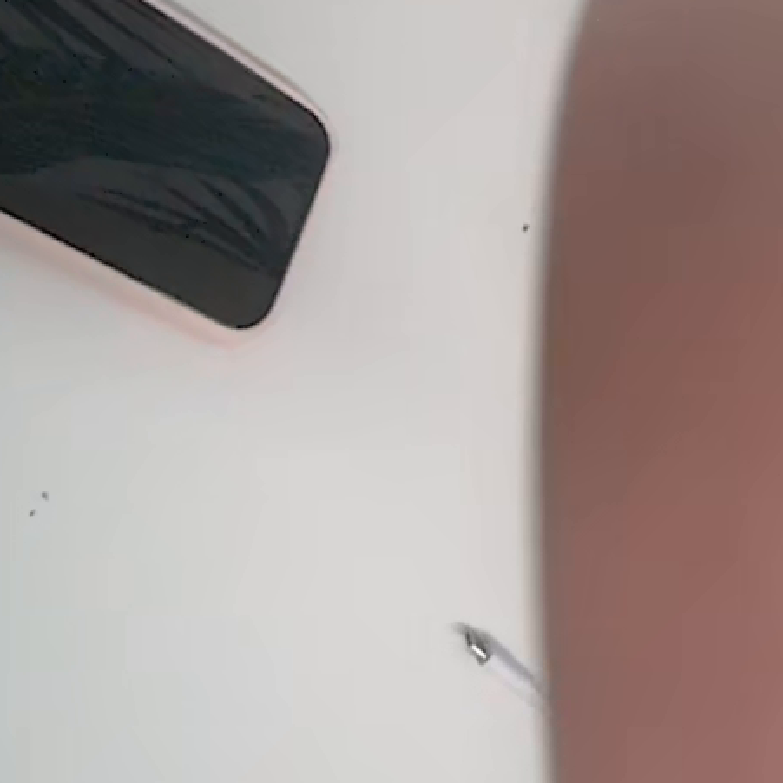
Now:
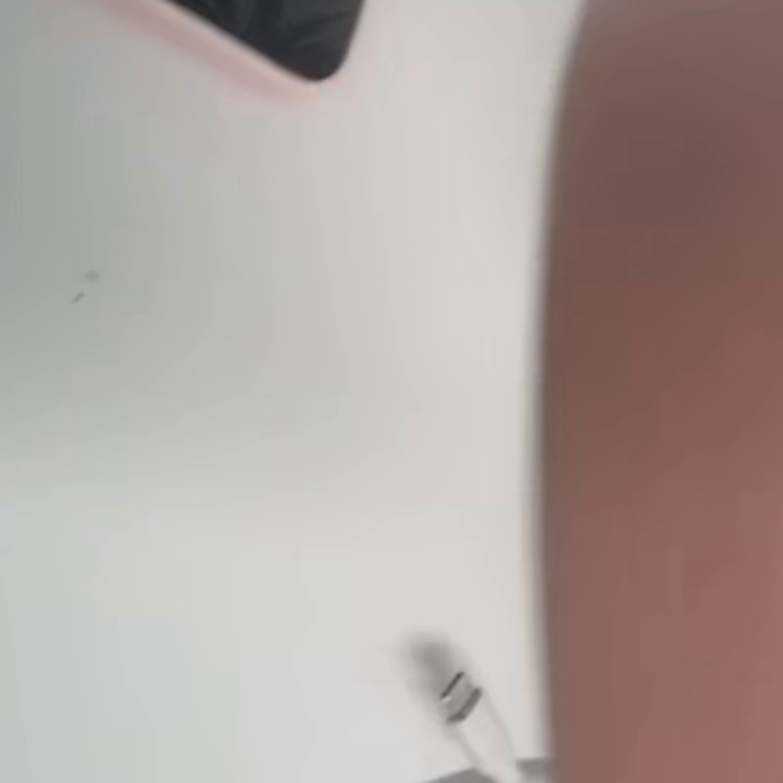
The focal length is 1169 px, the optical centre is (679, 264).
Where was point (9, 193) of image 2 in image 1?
out of view
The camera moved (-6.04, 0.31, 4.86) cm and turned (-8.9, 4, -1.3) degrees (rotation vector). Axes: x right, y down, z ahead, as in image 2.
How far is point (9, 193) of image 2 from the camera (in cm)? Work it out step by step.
In image 1: out of view, so can't triangulate
Depth by eye ≈ 22.3 cm
